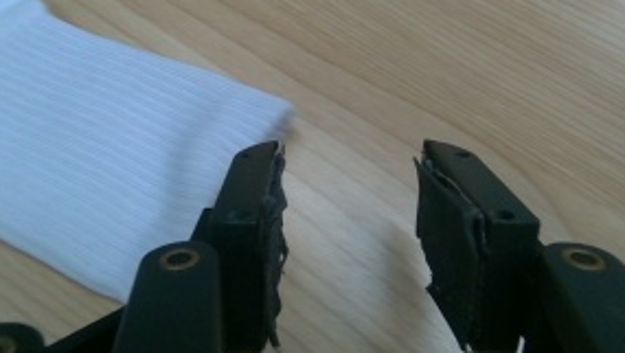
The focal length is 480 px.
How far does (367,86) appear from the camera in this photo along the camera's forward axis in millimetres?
151

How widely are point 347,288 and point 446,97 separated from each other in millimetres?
67

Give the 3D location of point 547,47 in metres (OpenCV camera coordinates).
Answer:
(0.077, -0.042, 0.154)

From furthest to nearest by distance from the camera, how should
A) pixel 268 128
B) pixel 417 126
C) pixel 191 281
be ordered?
pixel 417 126 → pixel 268 128 → pixel 191 281

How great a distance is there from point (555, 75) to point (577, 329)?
11.3 cm

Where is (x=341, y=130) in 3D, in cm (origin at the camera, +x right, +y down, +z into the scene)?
(0.9, -1.4, 14.6)

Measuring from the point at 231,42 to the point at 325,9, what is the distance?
0.035 m

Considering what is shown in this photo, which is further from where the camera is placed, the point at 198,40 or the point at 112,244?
the point at 198,40

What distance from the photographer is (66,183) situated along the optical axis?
0.465 ft

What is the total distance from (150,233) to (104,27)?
88 millimetres

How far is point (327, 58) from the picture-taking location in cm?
15.6

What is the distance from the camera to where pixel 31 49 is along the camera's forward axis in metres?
0.159

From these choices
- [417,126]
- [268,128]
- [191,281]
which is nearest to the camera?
[191,281]

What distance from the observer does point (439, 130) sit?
0.144m

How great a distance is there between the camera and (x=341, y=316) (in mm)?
125

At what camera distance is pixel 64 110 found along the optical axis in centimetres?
14.9

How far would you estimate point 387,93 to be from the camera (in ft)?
0.491

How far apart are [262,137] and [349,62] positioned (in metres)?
0.049

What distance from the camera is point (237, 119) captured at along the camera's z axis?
12.6cm

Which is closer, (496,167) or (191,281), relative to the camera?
(191,281)

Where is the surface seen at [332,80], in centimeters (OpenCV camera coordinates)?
(0.6, -3.1, 15.3)

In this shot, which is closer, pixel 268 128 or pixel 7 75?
pixel 268 128

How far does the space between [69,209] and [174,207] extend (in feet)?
0.137
